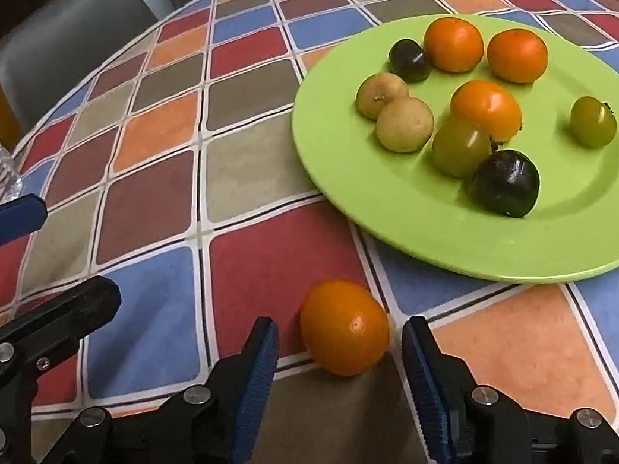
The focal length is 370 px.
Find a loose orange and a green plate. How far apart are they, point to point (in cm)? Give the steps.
Loose orange: pixel (345, 335), depth ≈ 11.2 cm
Green plate: pixel (454, 234), depth ≈ 13.7 cm
Offset across the image ≈ 5.3 cm
Depth offset = 13.7 - 11.2 = 2.5 cm
Straight-line distance = √(offset across the image² + depth offset²) = √(5.3² + 2.5²) = 5.9 cm
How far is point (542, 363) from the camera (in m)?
0.118
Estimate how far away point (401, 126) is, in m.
0.165
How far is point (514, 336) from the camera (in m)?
0.126
